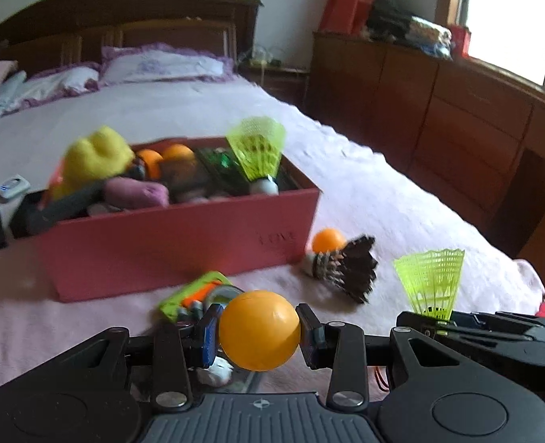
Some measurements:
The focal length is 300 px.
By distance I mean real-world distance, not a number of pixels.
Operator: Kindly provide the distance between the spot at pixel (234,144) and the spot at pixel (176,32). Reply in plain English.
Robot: Roughly 1653mm.
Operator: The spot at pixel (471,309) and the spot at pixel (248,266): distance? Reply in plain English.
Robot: About 277mm apart.
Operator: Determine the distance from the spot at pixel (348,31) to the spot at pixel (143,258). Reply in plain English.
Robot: I get 1997mm.
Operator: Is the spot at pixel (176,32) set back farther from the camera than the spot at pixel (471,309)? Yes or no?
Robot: yes
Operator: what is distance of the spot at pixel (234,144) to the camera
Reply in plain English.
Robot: Its depth is about 304mm.
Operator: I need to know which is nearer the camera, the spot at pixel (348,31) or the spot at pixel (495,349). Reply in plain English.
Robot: The spot at pixel (495,349), by the look of it.
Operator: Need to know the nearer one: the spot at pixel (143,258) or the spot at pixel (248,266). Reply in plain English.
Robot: The spot at pixel (143,258) is nearer the lens.
